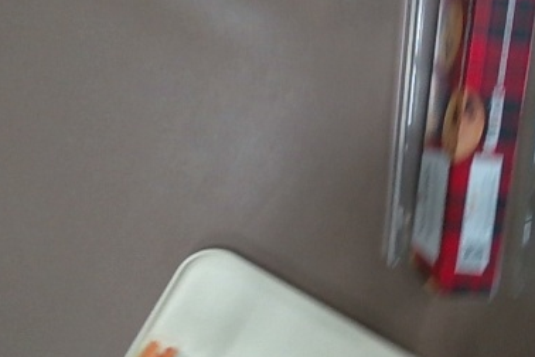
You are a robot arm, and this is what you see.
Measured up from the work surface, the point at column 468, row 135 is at 11 centimetres.
